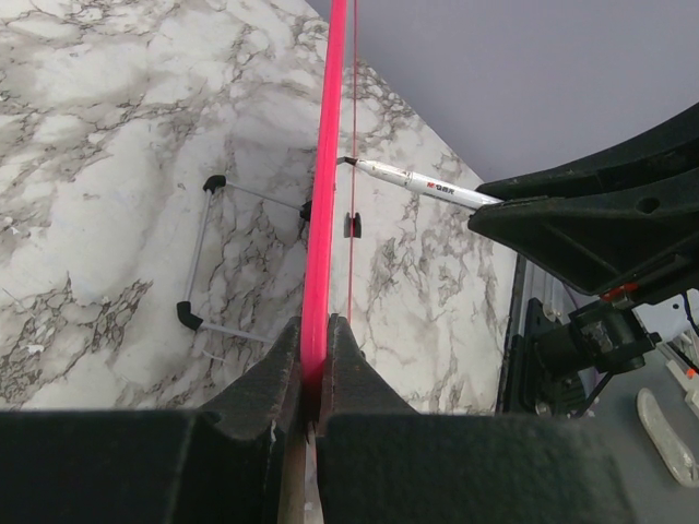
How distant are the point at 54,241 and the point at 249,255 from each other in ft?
0.513

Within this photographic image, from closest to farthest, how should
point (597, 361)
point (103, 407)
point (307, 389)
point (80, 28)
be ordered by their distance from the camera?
point (307, 389) < point (103, 407) < point (80, 28) < point (597, 361)

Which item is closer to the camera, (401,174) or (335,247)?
(401,174)

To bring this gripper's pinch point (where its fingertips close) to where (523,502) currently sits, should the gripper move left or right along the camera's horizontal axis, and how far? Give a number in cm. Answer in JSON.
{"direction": "right", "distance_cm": 2.1}

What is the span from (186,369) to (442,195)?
0.744 feet

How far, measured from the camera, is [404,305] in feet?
1.752

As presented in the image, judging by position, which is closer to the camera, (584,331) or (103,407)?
(103,407)

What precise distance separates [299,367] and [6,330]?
27.5 cm

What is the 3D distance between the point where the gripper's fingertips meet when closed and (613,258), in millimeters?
172

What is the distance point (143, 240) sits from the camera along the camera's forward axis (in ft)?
1.220

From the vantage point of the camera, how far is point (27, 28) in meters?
0.395

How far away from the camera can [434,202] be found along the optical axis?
0.683 metres

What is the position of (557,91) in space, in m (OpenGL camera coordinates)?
(0.318, 0.262, -0.727)

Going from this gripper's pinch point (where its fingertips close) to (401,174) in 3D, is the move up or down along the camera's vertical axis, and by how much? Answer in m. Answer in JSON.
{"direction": "up", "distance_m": 0.065}

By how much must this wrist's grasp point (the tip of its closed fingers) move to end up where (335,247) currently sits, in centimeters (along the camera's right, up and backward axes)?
(-0.5, 3.6, -36.0)

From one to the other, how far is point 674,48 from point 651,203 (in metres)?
0.591

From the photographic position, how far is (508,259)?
29.08 inches

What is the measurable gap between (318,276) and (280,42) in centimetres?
60.5

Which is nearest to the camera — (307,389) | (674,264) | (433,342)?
(307,389)

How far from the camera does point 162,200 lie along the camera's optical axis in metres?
0.400

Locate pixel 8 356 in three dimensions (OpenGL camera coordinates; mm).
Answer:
(-208, -58, -281)

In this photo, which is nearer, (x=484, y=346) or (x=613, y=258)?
(x=613, y=258)

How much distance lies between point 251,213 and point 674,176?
0.343 metres

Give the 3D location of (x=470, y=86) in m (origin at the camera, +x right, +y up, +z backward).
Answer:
(0.194, 0.282, -0.764)

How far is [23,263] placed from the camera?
309 millimetres

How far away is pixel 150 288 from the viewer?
0.357m

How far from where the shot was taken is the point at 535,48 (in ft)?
2.303
